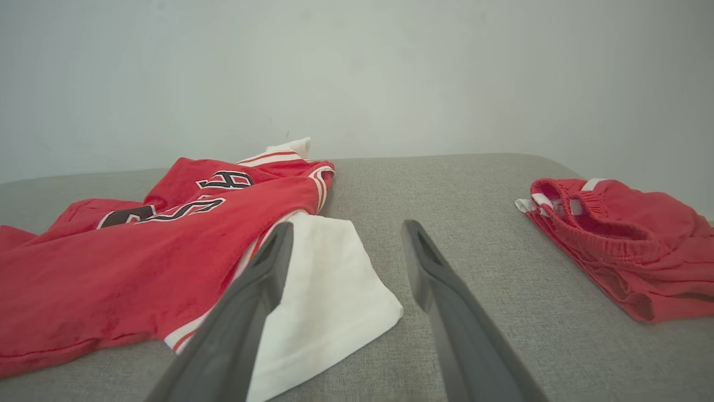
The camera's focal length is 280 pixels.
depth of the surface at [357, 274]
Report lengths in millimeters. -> 197 millimeters.
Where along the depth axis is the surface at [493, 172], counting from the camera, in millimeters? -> 382 millimeters.
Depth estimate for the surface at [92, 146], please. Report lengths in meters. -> 0.600 meters.
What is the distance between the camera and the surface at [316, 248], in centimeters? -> 19.8 centimeters.
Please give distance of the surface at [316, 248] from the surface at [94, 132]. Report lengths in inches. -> 28.3 inches.
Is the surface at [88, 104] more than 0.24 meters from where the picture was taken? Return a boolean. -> True
